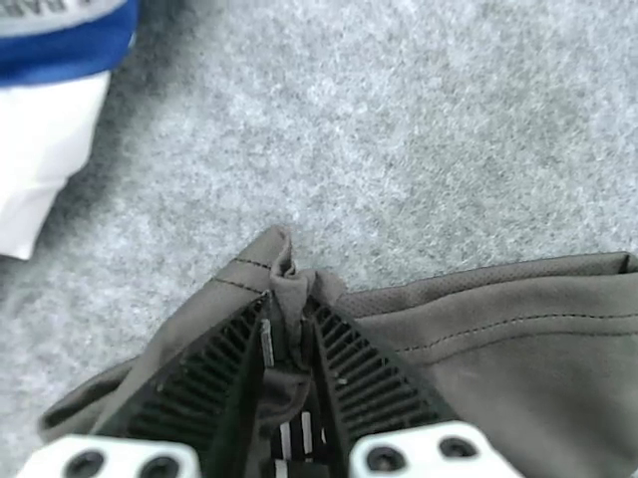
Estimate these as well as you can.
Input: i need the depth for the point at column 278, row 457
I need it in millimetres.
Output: The camera is 130mm from the point at column 278, row 457.
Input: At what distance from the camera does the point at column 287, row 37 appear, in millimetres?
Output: The depth is 118mm.
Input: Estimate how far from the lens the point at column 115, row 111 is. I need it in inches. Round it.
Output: I'd say 5in.
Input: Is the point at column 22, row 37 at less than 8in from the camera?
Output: yep
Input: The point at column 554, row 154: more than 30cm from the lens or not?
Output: nope
